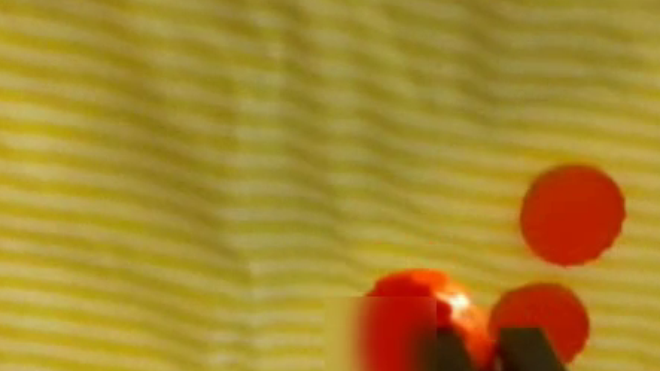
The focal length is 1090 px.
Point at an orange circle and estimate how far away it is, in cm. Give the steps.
Position in the image: (574, 198)
Opposite edges: (520, 215), (624, 215)
Size in the image = 624 - 520 = 104 px
Real size ≈ 3.3 cm
Depth = focal length · real size / size in the image = 1090 · 3.3 / 104 = 34.6 cm
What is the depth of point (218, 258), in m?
0.327
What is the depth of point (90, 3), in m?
0.296
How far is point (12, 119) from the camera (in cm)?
30.8
